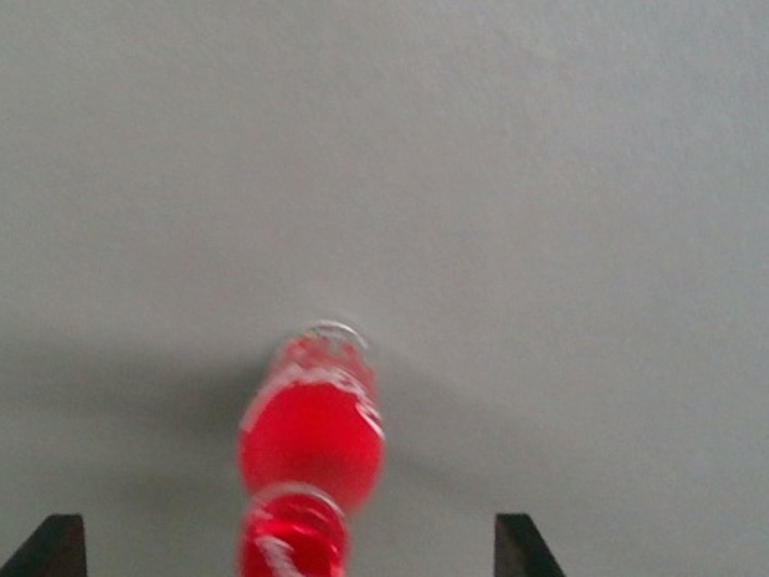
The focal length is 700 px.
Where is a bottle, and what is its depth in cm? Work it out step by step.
Location: (310, 446)
Edge pixels: (240, 467), (380, 467)
Span in pixels = 380 - 240 = 140 px
Actual span ≈ 4.5 cm
Depth = focal length * actual span / span in pixels = 700 * 4.5 / 140 = 22.5 cm
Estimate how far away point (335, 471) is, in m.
0.203
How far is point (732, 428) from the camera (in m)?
0.353
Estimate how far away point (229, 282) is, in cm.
34.6
